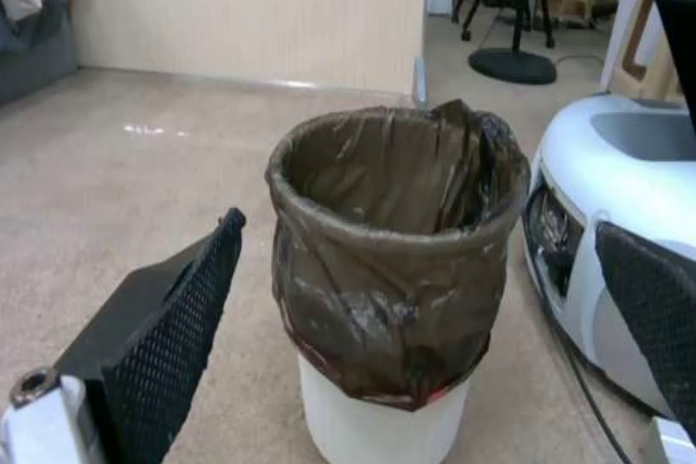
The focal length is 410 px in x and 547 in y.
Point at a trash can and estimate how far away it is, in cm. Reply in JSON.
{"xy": [393, 284], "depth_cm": 33.0}
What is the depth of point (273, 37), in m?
1.43
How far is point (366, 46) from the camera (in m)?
1.44
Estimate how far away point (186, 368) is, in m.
0.09
